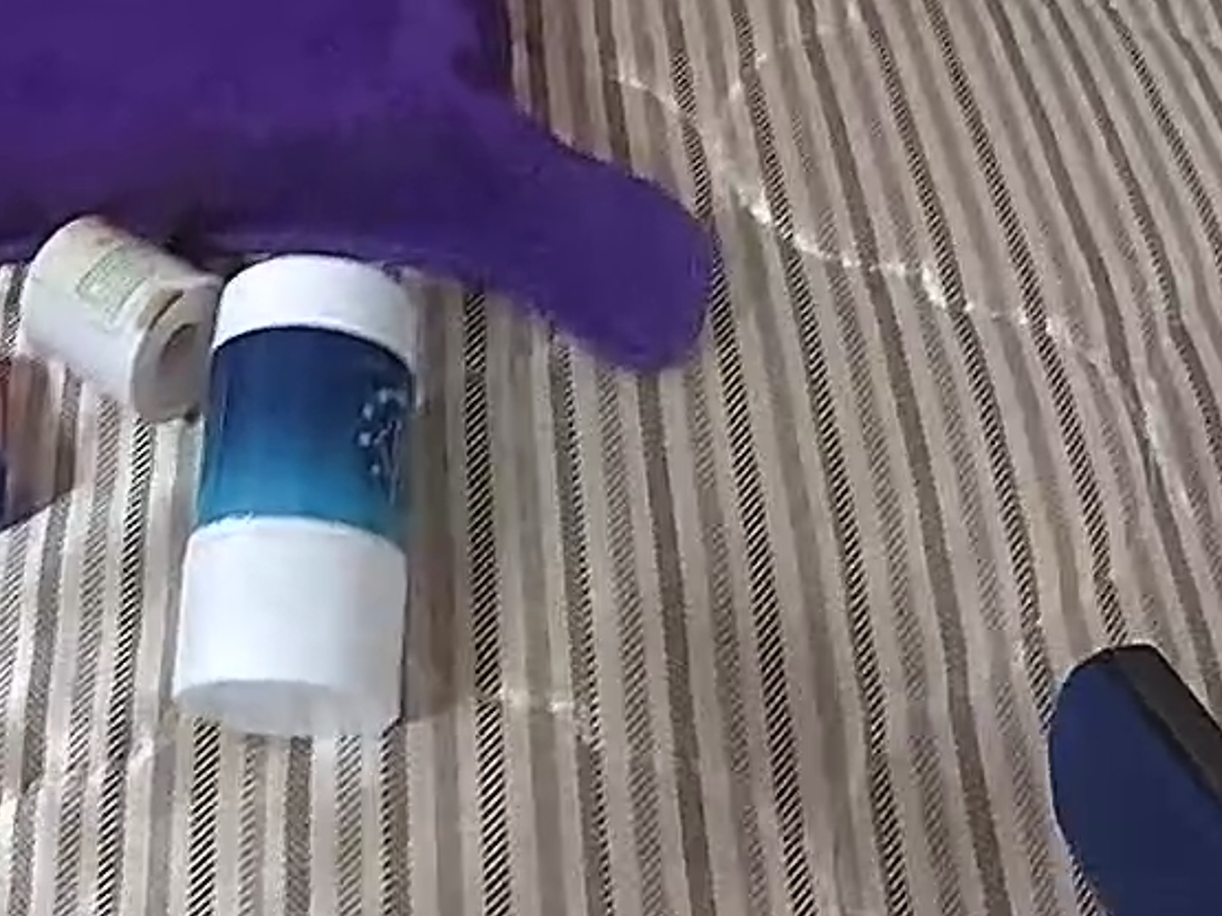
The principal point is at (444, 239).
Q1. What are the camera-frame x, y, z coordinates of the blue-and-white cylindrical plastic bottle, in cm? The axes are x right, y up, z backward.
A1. (-2.7, -4.8, -19.9)

